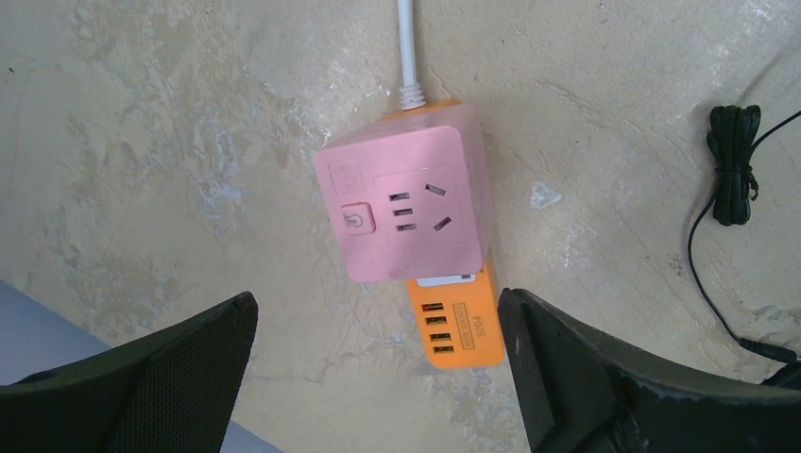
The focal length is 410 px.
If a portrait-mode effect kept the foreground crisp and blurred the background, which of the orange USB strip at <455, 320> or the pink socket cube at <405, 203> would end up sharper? the pink socket cube
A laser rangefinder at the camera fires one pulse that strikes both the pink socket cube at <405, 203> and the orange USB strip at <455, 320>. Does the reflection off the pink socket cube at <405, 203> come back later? no
